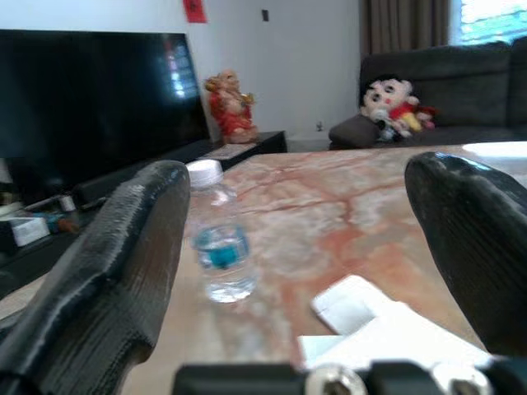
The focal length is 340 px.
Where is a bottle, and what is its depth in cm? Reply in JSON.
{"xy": [220, 243], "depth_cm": 29.1}
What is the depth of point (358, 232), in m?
0.40
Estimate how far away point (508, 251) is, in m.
0.06
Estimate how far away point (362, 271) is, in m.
0.33
